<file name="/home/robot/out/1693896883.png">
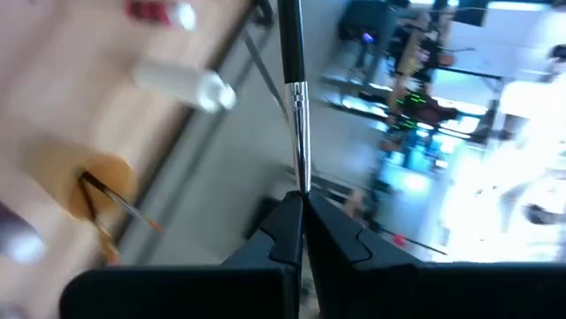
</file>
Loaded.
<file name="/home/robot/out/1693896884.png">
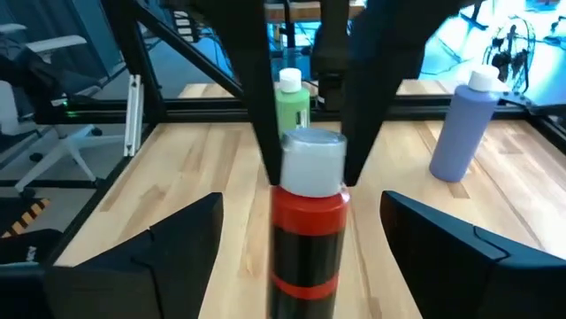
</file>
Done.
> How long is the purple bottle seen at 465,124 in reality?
164 mm
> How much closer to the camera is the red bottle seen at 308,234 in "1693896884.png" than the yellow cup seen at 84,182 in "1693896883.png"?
227 mm
